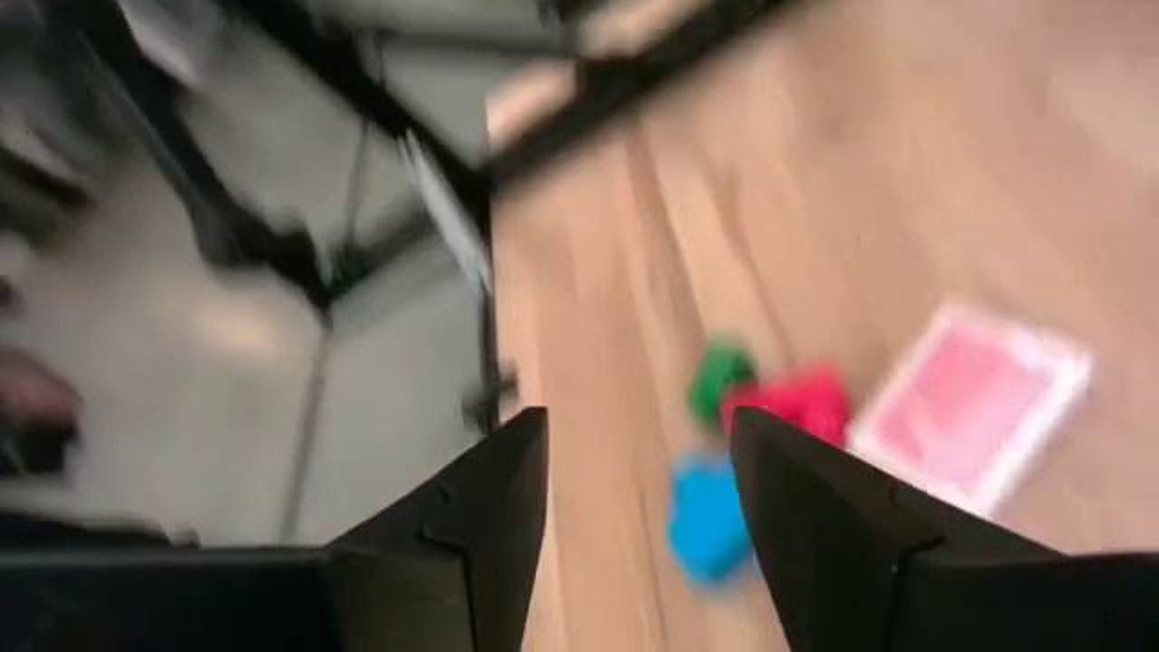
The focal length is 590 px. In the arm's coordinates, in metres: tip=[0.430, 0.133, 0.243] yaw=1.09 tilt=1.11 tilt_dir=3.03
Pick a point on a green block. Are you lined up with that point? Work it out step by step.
Green block: pixel (727, 370)
Going straight down, the gripper lands at: (918, 616)
Gap right in the picture ≈ -0.054 m
Gap up in the picture ≈ 0.129 m
Picture right, in the arm's axes = (cos(yaw), sin(yaw)) = (cos(1.09), sin(1.09)) = (0.462, 0.887)
Picture up, in the arm's axes = (-sin(yaw), cos(yaw)) = (-0.887, 0.462)
Move = gap right × picture right + gap up × picture up = -0.054 × (0.462, 0.887) + 0.129 × (-0.887, 0.462) = (-0.139, 0.012) m
New position = tip + move = (0.430, 0.133) + (-0.139, 0.012) = (0.291, 0.145) m
Length of the move = √((-0.139)² + 0.012²) = 0.140 m
Lined up (within 0.02 m)? 0.140 ≥ 0.02, so no
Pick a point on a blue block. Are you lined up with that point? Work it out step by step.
Blue block: pixel (710, 544)
Going straight down, the gripper lands at: (918, 616)
Gap right in the picture ≈ -0.079 m
Gap up in the picture ≈ 0.037 m
Picture right, in the arm's axes = (cos(yaw), sin(yaw)) = (cos(1.09), sin(1.09)) = (0.462, 0.887)
Picture up, in the arm's axes = (-sin(yaw), cos(yaw)) = (-0.887, 0.462)
Move = gap right × picture right + gap up × picture up = -0.079 × (0.462, 0.887) + 0.037 × (-0.887, 0.462) = (-0.069, -0.053) m
New position = tip + move = (0.430, 0.133) + (-0.069, -0.053) = (0.361, 0.080) m
Length of the move = √((-0.069)² + (-0.053)²) = 0.087 m
Lined up (within 0.02 m)? 0.087 ≥ 0.02, so no
